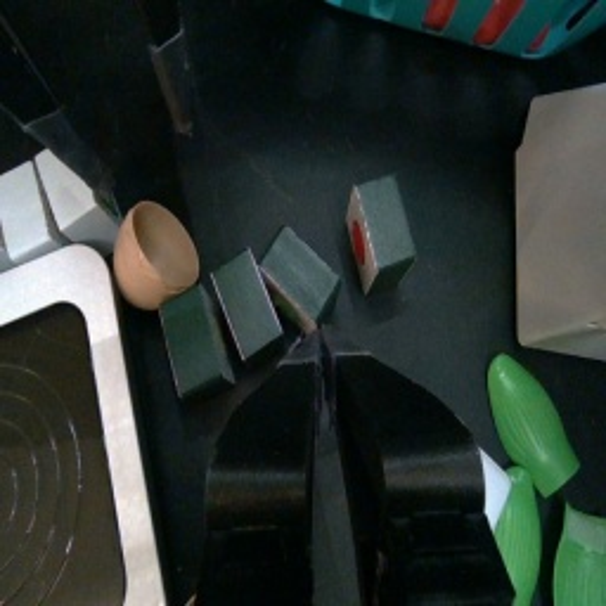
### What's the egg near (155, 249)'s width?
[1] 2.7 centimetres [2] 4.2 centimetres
[2]

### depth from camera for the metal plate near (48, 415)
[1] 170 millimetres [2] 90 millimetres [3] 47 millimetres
[1]

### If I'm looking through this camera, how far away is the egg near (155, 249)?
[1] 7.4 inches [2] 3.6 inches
[1]

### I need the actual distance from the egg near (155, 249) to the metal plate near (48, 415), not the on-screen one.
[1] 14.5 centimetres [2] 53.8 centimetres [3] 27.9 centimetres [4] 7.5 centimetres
[4]

